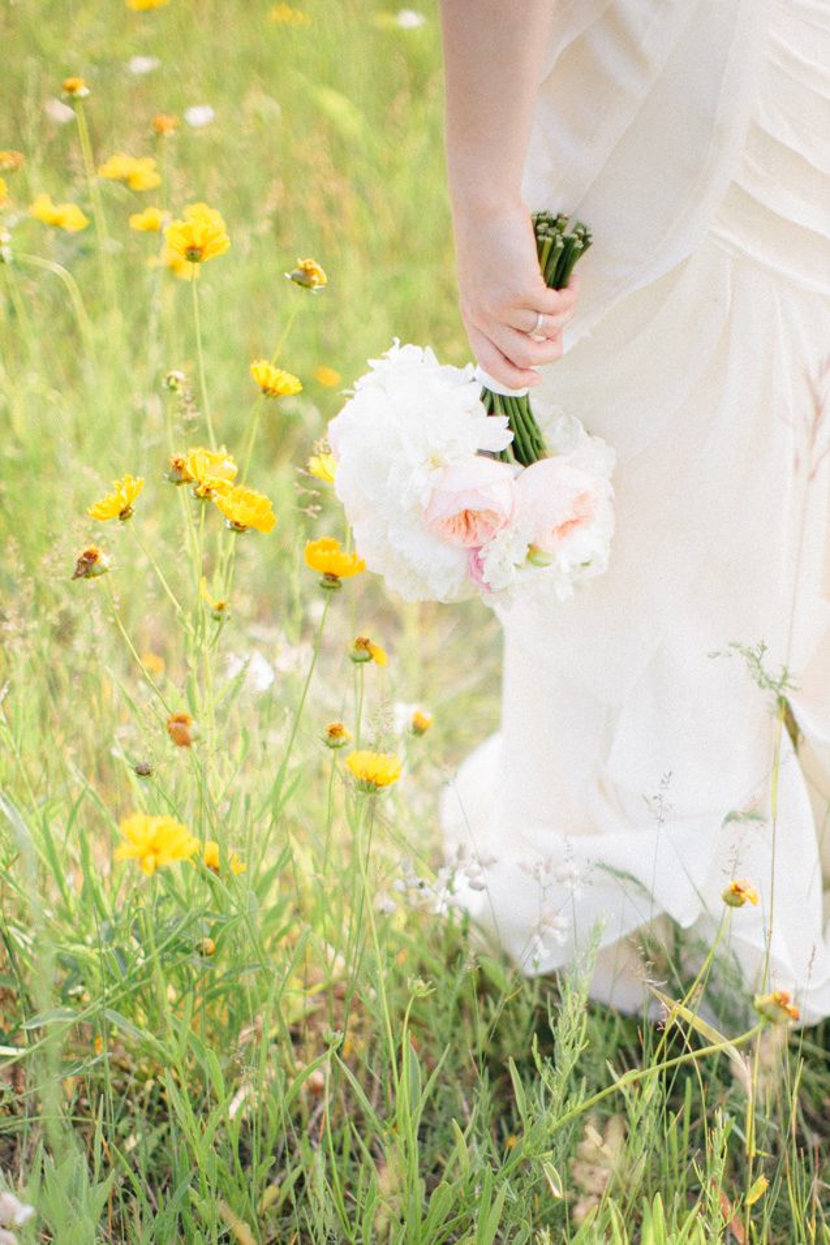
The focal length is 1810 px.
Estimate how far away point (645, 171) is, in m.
1.291
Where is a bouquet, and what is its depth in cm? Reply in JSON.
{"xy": [473, 475], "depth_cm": 125.5}
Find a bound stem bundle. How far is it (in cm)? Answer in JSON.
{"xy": [557, 275], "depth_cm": 129.6}
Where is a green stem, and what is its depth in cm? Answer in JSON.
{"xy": [201, 357], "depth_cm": 130.6}
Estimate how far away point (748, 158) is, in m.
1.293
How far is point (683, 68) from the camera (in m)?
1.250
